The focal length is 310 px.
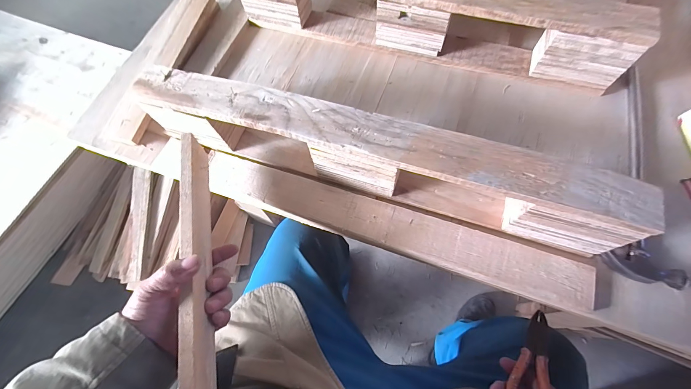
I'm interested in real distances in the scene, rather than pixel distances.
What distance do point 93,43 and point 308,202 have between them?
1.452 metres

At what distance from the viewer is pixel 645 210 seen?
1.047 feet

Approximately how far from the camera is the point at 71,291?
109.4 centimetres

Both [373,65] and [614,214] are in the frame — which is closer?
[614,214]

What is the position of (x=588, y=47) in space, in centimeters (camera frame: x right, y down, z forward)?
(35.7, -21.6, 45.6)

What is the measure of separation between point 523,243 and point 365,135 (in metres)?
0.272

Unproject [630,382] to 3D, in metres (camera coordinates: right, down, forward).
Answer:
(0.796, 0.526, 0.865)

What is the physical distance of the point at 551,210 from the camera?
34.4 cm

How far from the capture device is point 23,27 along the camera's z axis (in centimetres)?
135.8

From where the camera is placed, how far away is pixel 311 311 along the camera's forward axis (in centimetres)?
49.3

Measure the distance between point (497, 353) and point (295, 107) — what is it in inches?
18.45

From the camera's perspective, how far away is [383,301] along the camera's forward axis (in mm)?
1018

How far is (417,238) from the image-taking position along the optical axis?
430mm

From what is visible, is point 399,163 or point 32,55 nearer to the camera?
point 399,163

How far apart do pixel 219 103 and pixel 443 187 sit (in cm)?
33.4

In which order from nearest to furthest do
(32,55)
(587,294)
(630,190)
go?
(630,190) → (587,294) → (32,55)

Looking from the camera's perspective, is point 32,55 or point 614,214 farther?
point 32,55

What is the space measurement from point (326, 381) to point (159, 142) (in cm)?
47.2

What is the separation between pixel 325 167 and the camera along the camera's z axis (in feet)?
1.451

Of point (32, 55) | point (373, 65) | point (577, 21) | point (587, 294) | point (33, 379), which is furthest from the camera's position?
point (32, 55)

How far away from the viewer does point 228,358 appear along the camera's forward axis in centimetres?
41.3

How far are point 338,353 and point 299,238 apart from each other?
0.203 meters

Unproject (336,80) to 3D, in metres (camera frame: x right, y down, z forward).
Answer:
(-0.018, -0.212, 0.574)
